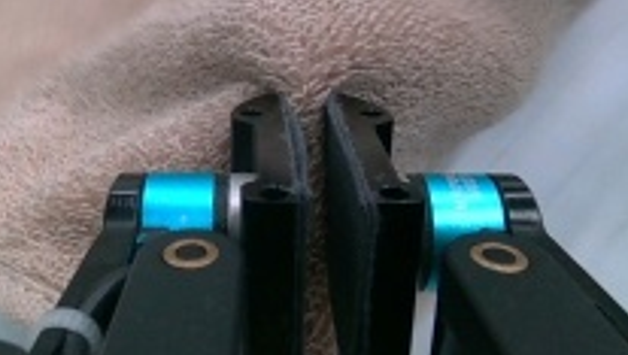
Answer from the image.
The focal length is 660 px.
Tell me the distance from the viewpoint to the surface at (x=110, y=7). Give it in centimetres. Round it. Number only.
31
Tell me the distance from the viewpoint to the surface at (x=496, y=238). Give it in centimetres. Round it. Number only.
8
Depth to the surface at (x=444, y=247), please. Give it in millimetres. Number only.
83
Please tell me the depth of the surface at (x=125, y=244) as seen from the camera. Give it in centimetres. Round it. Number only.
8
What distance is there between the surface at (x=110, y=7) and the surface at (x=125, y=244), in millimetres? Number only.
254
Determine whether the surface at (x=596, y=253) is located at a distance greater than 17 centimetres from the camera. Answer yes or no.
yes
